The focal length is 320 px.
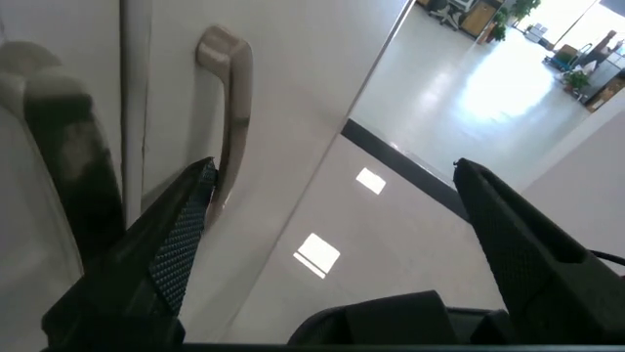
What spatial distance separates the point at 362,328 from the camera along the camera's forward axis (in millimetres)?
219

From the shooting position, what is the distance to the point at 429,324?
0.216 meters

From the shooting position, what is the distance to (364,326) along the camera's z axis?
0.220 m
